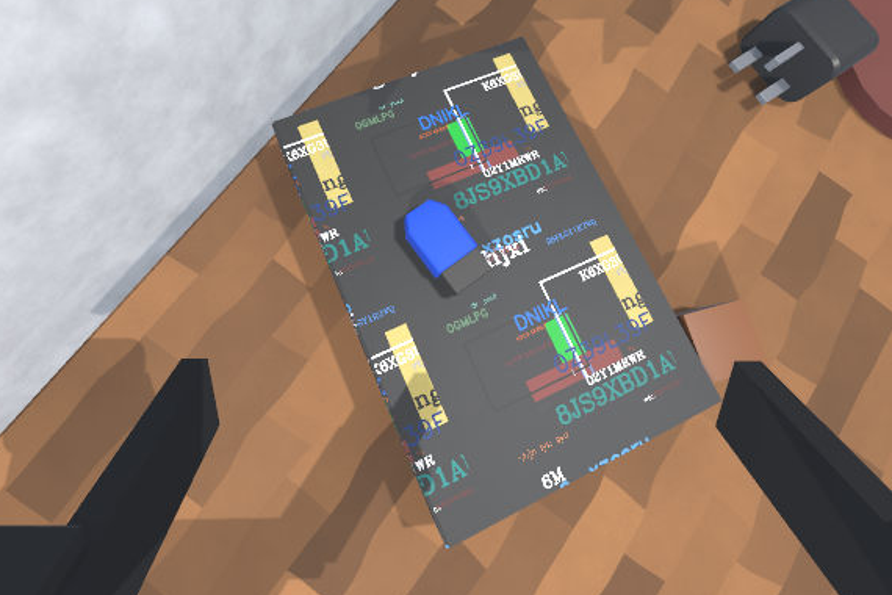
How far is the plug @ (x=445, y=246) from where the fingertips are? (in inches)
Roughly 4.1 in
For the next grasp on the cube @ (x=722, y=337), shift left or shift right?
Right
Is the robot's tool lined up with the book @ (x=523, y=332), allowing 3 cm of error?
No
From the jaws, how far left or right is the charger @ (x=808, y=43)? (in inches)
7.2 in to the right
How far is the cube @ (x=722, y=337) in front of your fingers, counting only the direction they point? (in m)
Roughly 0.105 m
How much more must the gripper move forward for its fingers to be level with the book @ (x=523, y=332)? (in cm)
Roughly 9.6 cm
